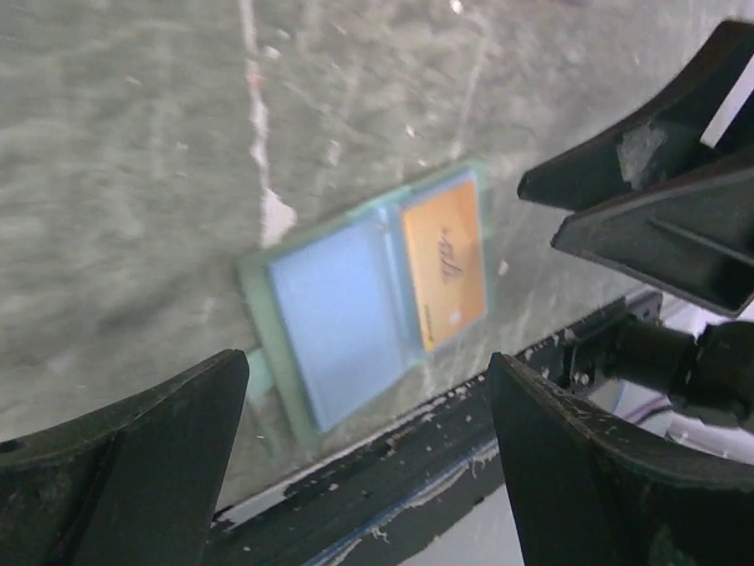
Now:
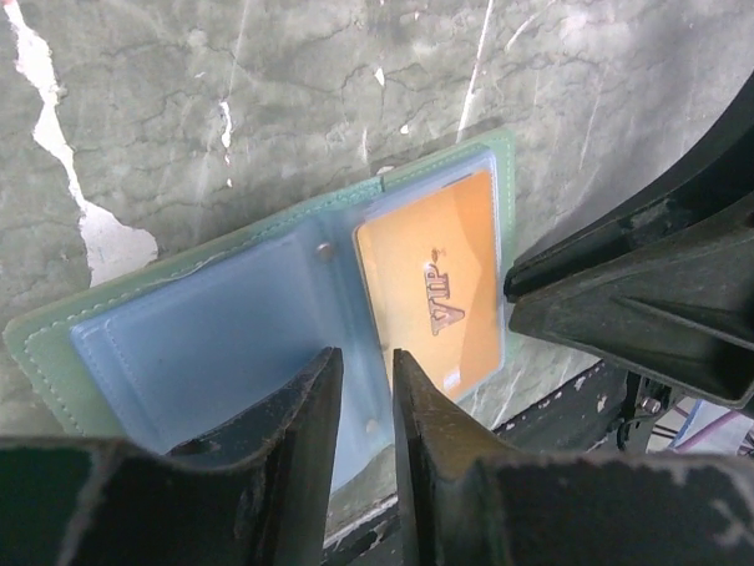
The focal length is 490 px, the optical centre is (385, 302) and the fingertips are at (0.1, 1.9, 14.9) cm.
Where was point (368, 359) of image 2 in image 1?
[404, 299]
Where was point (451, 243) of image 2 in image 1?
[453, 225]
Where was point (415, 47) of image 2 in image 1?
[429, 117]
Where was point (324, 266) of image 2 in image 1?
[382, 237]
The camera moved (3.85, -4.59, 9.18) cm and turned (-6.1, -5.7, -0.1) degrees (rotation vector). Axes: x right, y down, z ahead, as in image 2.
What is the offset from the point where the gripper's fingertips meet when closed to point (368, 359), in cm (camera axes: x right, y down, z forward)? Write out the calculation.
Same point in image 1: (404, 299)
Lens distortion: small
With the camera's turn undone = (404, 299) rotated by (6.1, 5.7, 0.1) degrees = (454, 246)
Parallax in y = 246 - 359 = -113 px
Pixels from centre = 246 - 302 = -56 px
Depth = (focal length · move down - pixels from centre · move ahead) / parallax = (490 · (-4.59) - (-56) · 9.18) / (-113) = (-2249.1 - (-514.08)) / (-113) = -1735.02 / (-113) = 15.4 cm
Right of the camera = (x - centre x) · depth / focal length = (368 - 385) · 15.4 / 490 = -0.5 cm
Down from the camera = (y - centre y) · depth / focal length = (359 - 302) · 15.4 / 490 = 1.8 cm
Offset = (right, down, depth) - fingertips = (-0.5, 1.8, 15.4) - (0.1, 1.9, 14.9) = (-0.6, -0.1, 0.5) cm
Between the fingers? yes
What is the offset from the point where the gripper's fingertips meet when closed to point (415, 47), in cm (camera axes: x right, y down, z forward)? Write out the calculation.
Same point in image 1: (429, 117)
Lens distortion: small
With the camera's turn undone = (429, 117) rotated by (6.1, 5.7, 0.1) degrees = (483, 51)
Parallax in x = 483 - 415 = 68 px
Pixels from centre = 483 - 385 = 98 px
Depth = (focal length · move right - pixels from centre · move ahead) / parallax = (490 · 3.85 - 98 · 9.18) / 68 = (1886.5 - 899.64) / 68 = 986.86 / 68 = 14.5 cm
Right of the camera = (x - centre x) · depth / focal length = (415 - 385) · 14.5 / 490 = 0.9 cm
Down from the camera = (y - centre y) · depth / focal length = (47 - 302) · 14.5 / 490 = -7.5 cm
Offset = (right, down, depth) - fingertips = (0.9, -7.5, 14.5) - (0.1, 1.9, 14.9) = (0.8, -9.4, -0.4) cm
Between the fingers? no
